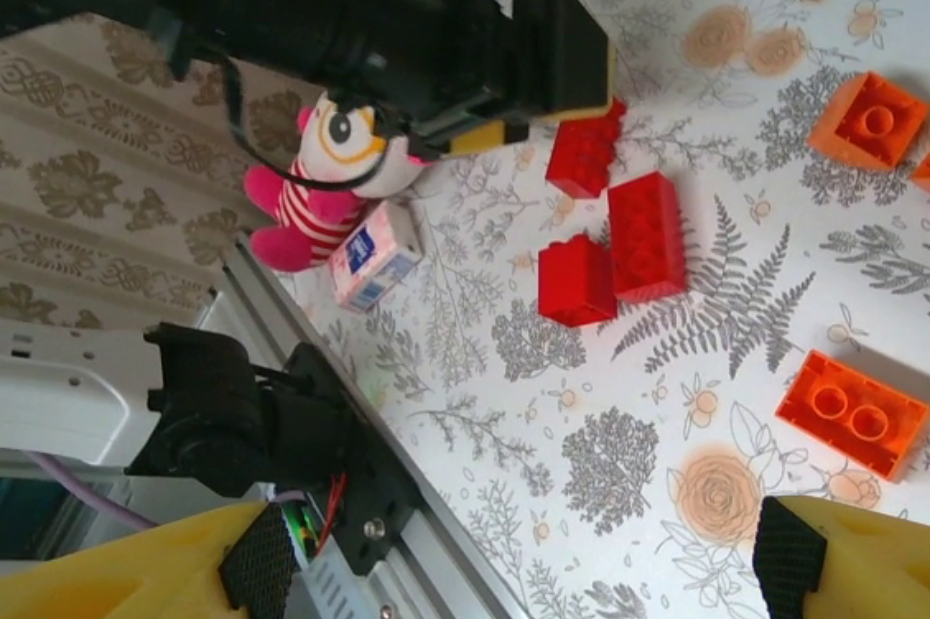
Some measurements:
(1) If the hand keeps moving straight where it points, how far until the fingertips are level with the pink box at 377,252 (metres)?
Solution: 0.368m
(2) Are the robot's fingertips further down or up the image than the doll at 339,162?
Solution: Down
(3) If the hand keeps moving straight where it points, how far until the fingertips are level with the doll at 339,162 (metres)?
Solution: 0.389m
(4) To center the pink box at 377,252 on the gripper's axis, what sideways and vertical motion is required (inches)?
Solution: 3.9in left, 4.2in down
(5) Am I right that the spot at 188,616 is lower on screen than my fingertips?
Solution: Yes
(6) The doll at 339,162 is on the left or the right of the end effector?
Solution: Left
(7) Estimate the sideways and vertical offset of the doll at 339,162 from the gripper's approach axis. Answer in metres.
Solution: 0.126m left, 0.044m down
